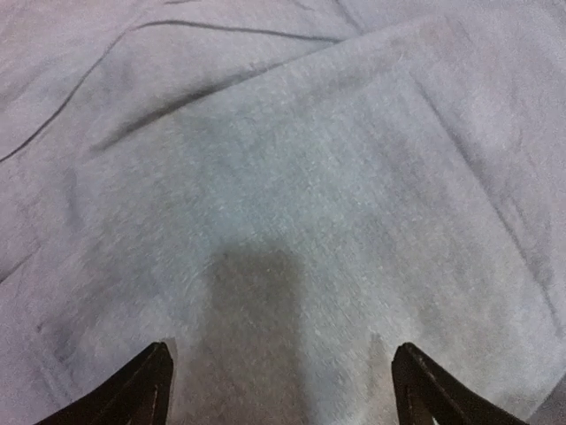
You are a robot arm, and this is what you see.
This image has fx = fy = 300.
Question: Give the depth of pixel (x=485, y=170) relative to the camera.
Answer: 133 millimeters.

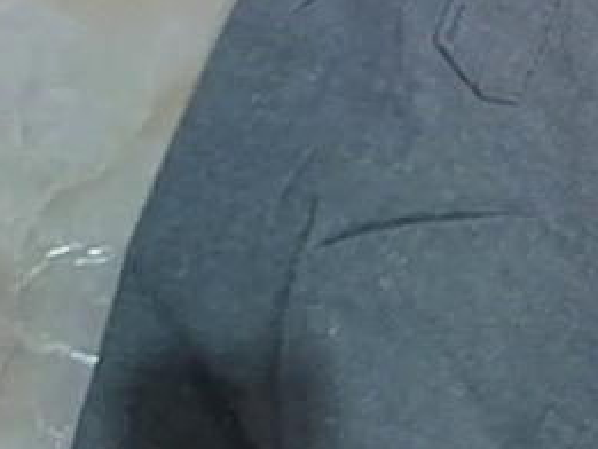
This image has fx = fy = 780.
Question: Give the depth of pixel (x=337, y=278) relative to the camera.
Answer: 145 millimeters.

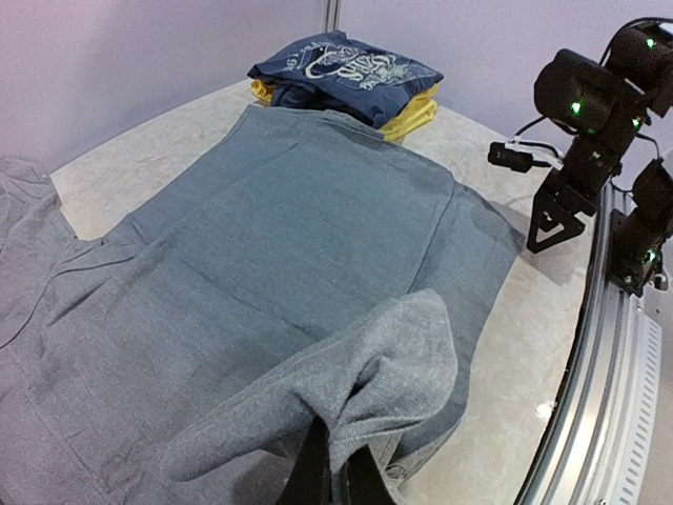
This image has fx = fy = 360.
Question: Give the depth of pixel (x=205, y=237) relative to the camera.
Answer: 367 millimeters.

